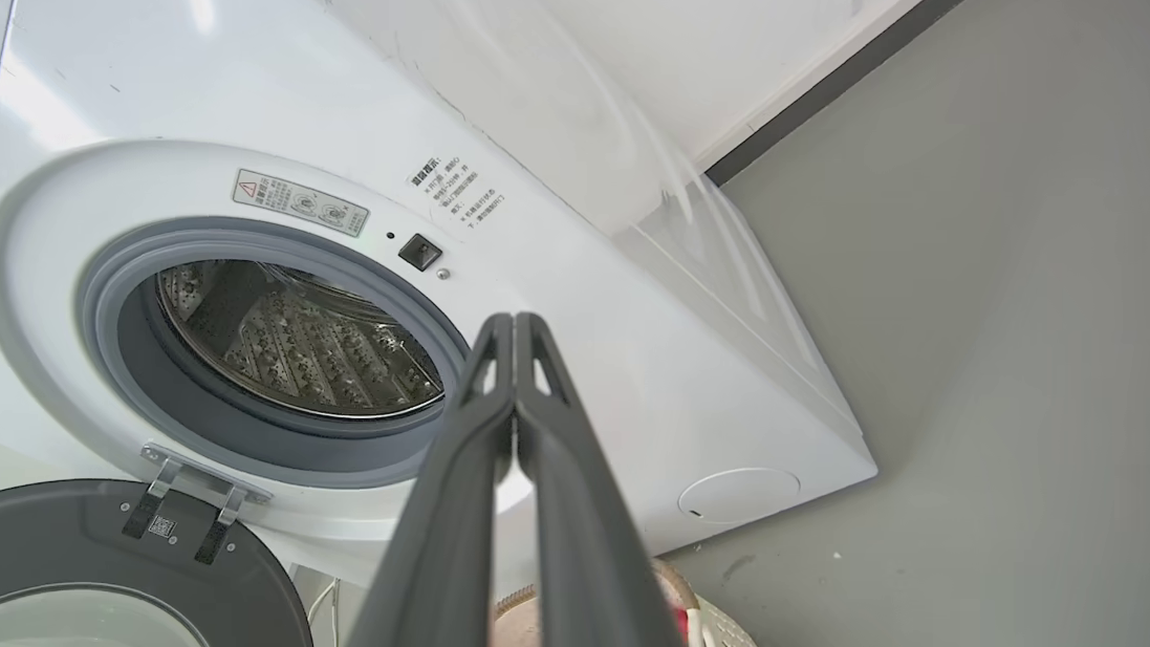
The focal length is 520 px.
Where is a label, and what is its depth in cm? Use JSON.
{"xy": [261, 191], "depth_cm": 32.1}
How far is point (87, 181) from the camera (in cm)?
32.0
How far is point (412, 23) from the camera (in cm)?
29.3
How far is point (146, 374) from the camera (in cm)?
46.9
